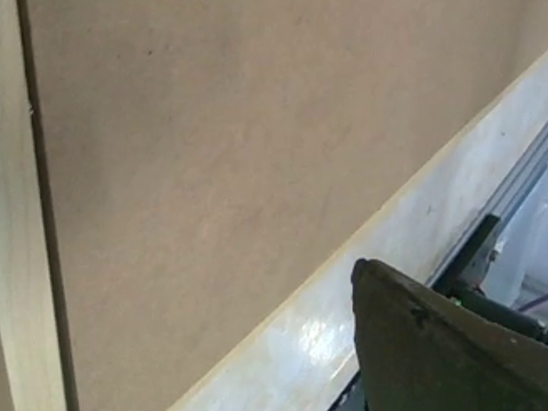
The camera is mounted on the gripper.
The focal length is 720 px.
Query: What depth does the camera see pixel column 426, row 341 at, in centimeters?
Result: 11.6 cm
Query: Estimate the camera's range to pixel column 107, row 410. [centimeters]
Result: 19.7 cm
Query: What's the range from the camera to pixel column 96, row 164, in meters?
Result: 0.153 m
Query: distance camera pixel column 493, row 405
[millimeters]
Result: 96 mm
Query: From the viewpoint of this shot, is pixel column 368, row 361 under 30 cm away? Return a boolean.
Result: true
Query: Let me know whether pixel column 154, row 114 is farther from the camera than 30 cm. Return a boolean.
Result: false
